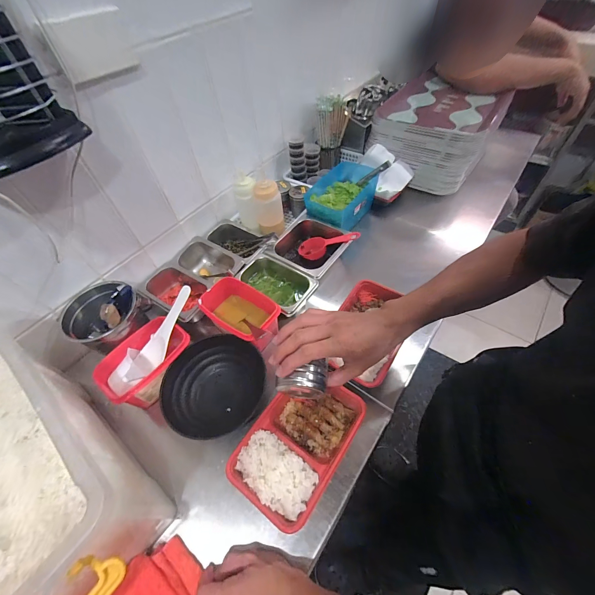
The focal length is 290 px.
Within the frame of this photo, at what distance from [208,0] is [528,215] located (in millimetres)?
1885

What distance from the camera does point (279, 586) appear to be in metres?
0.359

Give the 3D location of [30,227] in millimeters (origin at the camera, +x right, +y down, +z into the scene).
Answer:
(-432, -113, 461)

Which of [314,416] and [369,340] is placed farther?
[314,416]

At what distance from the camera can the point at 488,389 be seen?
42.1 cm

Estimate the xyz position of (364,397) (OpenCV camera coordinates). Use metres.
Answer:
(0.126, 0.188, 0.537)

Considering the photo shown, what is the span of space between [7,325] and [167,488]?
38.9 centimetres

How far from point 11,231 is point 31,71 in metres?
0.240

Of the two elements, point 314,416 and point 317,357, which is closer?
point 317,357

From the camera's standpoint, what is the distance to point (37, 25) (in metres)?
0.363

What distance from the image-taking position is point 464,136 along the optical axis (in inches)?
29.01

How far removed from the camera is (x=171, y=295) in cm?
69.4

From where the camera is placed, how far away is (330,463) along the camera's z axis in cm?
43.8

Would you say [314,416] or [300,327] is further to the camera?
[314,416]

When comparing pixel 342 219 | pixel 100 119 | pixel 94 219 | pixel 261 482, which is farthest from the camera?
pixel 342 219

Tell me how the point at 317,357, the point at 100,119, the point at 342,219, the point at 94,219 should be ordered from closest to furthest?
the point at 317,357 < the point at 100,119 < the point at 94,219 < the point at 342,219

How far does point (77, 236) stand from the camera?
0.520 m

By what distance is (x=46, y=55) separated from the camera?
0.387 metres

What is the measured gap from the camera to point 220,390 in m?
0.546

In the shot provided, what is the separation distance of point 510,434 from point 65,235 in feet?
2.536

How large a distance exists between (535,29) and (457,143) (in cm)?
111.6

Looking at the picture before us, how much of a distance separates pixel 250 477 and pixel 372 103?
3.312 feet

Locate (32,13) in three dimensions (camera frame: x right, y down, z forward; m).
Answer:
(-0.329, -0.354, 0.354)
